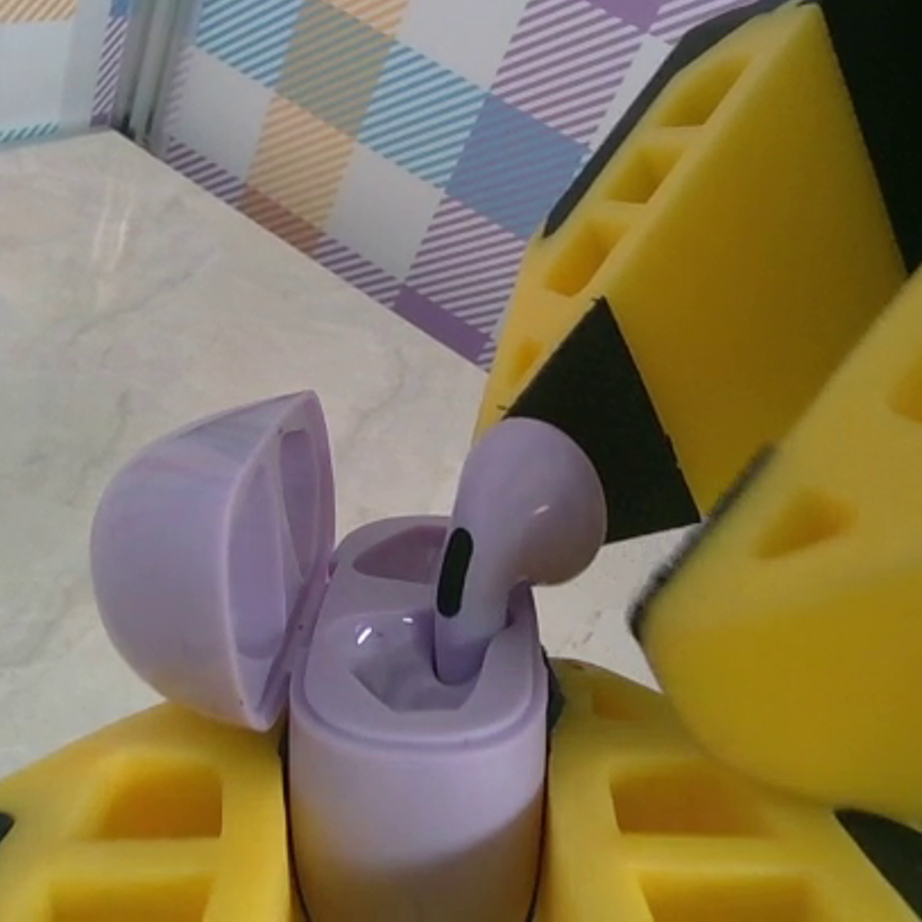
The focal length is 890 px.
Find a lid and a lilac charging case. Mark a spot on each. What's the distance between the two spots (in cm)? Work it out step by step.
Lid: pixel (214, 524), depth ~ 6.3 cm
Lilac charging case: pixel (229, 599), depth ~ 6.2 cm
Difference across the image ~ 0.5 cm
Depth difference = 6.3 - 6.2 = 0.1 cm
Distance = sqrt(difference across the image**2 + depth difference**2) = sqrt(0.5**2 + 0.1**2) = 0.5 cm
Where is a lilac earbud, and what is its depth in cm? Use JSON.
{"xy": [526, 524], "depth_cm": 7.7}
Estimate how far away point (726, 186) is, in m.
0.093
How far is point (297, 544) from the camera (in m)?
0.084
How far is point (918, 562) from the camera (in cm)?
4.7
